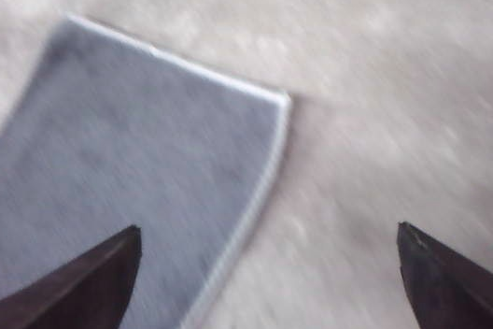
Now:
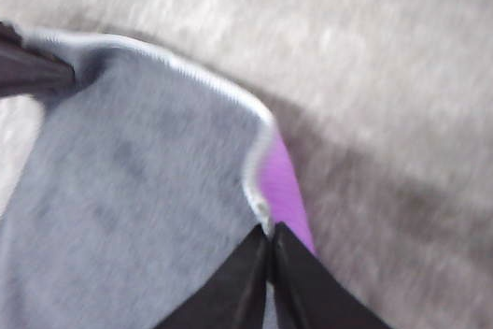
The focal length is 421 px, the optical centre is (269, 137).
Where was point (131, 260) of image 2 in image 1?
[112, 181]
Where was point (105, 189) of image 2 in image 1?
[89, 137]
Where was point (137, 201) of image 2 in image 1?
[120, 142]
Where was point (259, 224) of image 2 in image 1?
on the gripper
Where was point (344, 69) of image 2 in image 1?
[272, 60]
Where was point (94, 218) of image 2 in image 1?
[78, 158]
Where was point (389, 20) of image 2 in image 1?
[298, 36]
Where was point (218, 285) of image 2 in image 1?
on the gripper
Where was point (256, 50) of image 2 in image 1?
[217, 48]
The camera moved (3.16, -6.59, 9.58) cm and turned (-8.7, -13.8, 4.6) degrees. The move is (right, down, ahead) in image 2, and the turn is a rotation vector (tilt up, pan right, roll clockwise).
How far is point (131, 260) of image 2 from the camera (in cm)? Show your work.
Same point in image 1: (112, 181)
Lens distortion: small
Without the rotation = (112, 181) rotated by (8.7, 13.8, -4.6) degrees = (222, 124)
Parallax in y = 124 - 260 = -136 px
Pixels from centre = 124 - 137 = -13 px
Depth = (focal length * move down - pixels from centre * move ahead) / parallax = (421 * (-6.59) - (-13) * 9.58) / (-136) = (-2774.39 - (-124.54)) / (-136) = -2649.85 / (-136) = 19.5 cm
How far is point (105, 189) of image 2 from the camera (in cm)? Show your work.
Same point in image 1: (89, 137)
Lens distortion: small
Without the rotation = (89, 137) rotated by (8.7, 13.8, -4.6) degrees = (197, 84)
Parallax in y = 84 - 189 = -105 px
Pixels from centre = 84 - 137 = -53 px
Depth = (focal length * move down - pixels from centre * move ahead) / parallax = (421 * (-6.59) - (-53) * 9.58) / (-105) = (-2774.39 - (-507.74)) / (-105) = -2266.65 / (-105) = 21.6 cm
